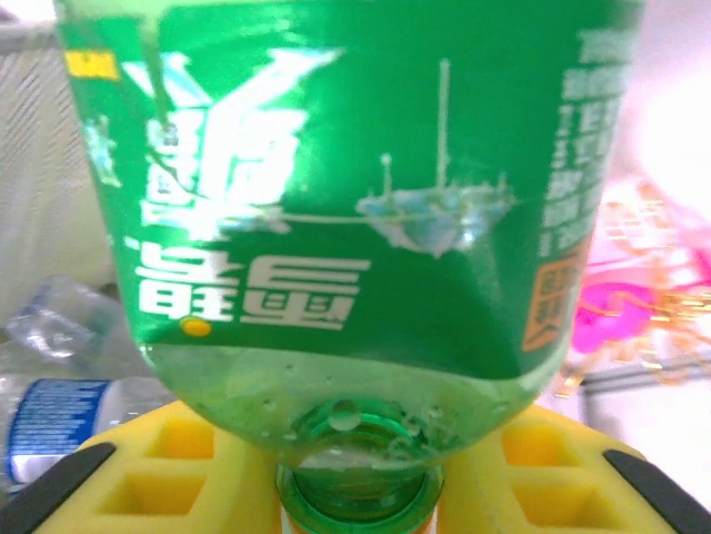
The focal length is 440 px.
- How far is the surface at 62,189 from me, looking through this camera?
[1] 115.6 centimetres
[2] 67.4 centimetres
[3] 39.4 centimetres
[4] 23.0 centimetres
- [4] 23.0 centimetres
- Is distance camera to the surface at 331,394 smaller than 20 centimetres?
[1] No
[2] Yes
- [2] Yes
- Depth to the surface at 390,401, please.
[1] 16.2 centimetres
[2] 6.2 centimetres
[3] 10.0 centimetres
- [2] 6.2 centimetres
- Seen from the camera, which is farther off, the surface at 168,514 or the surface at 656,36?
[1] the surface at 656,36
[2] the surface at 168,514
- [1] the surface at 656,36
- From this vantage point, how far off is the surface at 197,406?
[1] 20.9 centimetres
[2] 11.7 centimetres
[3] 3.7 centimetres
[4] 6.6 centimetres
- [4] 6.6 centimetres
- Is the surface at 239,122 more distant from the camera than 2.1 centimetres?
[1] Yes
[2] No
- [1] Yes
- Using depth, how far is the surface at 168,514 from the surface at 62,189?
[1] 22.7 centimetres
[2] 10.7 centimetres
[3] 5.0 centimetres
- [1] 22.7 centimetres
